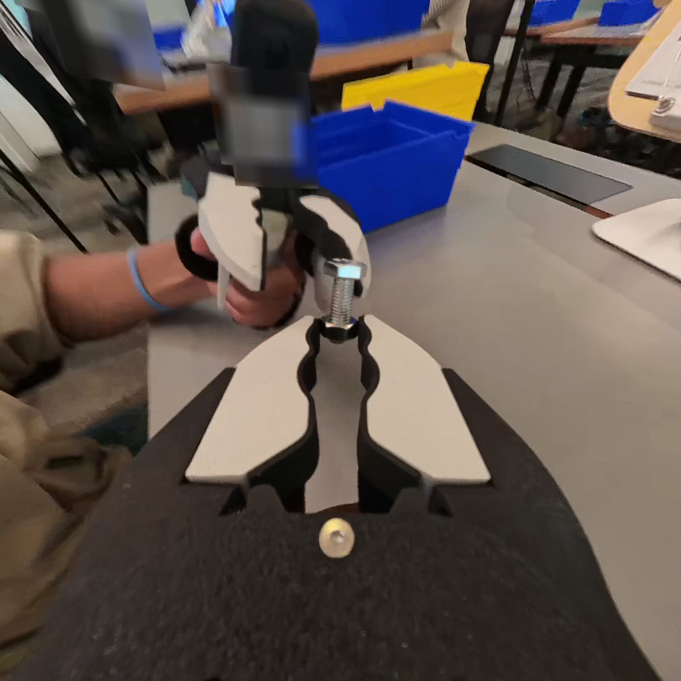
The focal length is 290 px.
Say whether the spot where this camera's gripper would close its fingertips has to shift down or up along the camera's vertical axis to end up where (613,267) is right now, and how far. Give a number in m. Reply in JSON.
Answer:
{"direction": "up", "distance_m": 0.072}

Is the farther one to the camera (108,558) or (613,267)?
(613,267)

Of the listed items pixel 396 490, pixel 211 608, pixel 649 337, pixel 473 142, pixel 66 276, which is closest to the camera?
pixel 211 608

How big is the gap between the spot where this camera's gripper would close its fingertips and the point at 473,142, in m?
0.674

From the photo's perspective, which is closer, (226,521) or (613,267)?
(226,521)

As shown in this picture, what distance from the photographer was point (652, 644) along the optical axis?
144mm

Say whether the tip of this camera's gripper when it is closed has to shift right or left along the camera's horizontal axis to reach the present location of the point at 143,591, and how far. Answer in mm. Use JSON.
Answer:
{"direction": "left", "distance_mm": 29}

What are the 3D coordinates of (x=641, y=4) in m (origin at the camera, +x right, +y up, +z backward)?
(1.789, 1.999, -1.698)

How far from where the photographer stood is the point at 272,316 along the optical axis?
244 millimetres

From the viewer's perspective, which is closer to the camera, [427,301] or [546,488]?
[546,488]

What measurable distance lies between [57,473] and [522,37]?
4.820ft

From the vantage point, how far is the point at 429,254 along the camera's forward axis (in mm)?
369

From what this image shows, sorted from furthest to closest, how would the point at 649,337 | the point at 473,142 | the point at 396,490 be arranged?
the point at 473,142
the point at 649,337
the point at 396,490

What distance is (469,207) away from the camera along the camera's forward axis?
434mm

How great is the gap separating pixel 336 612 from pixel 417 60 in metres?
1.095

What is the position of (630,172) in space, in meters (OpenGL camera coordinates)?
(0.464, 0.269, -0.457)

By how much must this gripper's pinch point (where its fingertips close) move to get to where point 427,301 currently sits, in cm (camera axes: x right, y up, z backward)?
(9.6, 3.4, -17.1)

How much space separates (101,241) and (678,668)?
280.4 cm

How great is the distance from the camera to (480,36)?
1.129m

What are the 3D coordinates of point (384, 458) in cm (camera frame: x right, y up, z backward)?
(1.0, -2.8, -6.7)

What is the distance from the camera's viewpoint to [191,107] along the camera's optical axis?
0.659 m

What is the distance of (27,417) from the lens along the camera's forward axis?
0.250 metres

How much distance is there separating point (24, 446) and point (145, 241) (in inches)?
81.24

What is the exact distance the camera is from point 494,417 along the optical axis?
0.077 metres

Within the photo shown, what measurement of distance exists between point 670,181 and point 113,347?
72.27 inches

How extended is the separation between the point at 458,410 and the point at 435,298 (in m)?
0.256

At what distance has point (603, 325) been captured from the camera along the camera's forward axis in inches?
10.69
